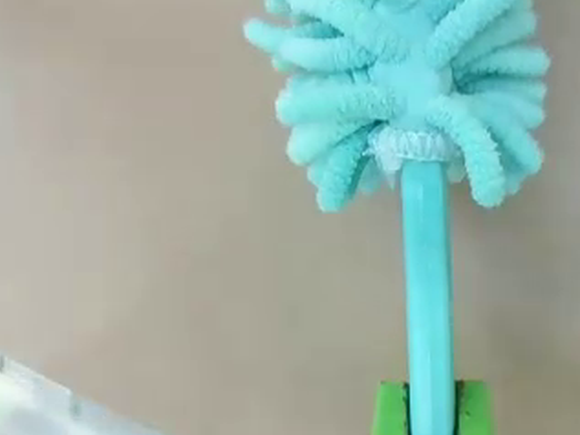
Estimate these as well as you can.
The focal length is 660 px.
> Which has more distance from the camera: pixel 37,220 or pixel 354,253?
pixel 37,220
> the camera and pixel 538,216 more than 490 mm apart?
no
> How far back from the lens is pixel 332,137 (mm)?
123 mm
> Please tell me whether pixel 204,381 or pixel 533,379 is farther from the camera.
pixel 204,381
> How far off is pixel 92,61 from whoever took this picture (mm)?
394 mm
